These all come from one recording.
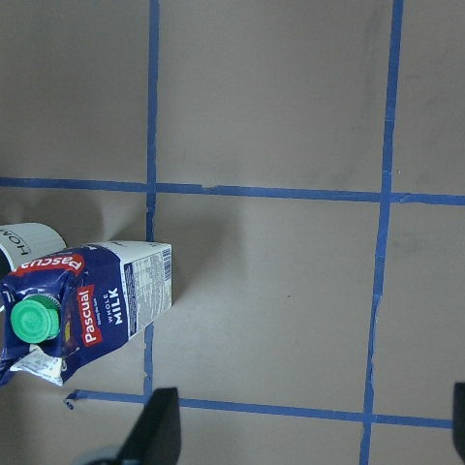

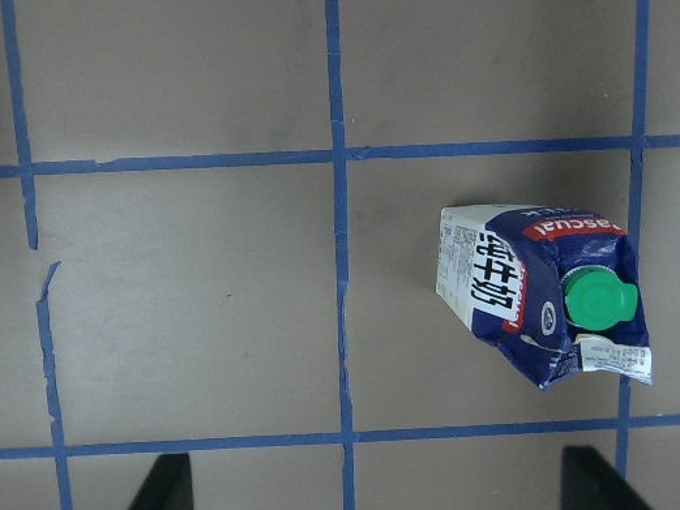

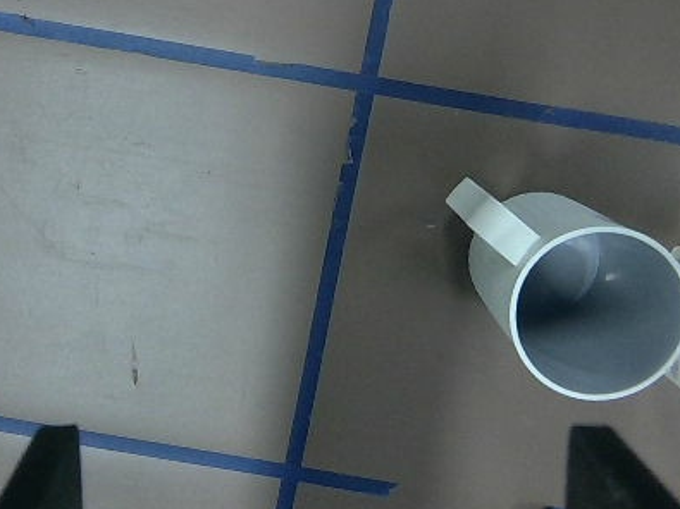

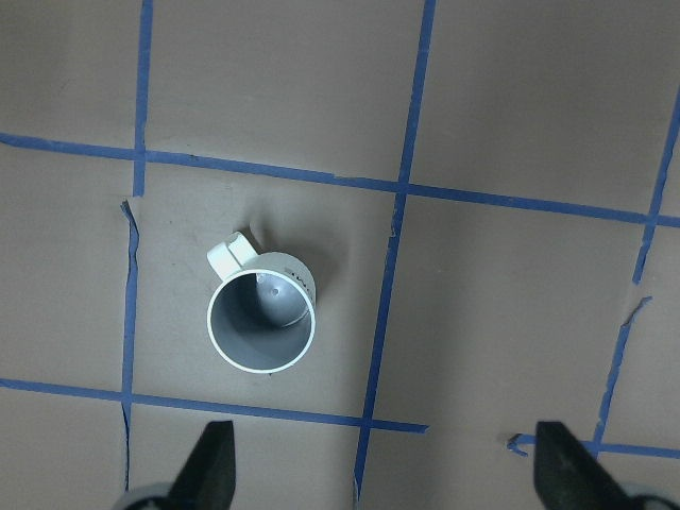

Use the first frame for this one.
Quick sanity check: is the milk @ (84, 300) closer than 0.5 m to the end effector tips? yep
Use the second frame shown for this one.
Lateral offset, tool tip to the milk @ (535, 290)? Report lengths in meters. About 0.101 m right.
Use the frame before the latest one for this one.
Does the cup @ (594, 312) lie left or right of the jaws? Right, no doubt.
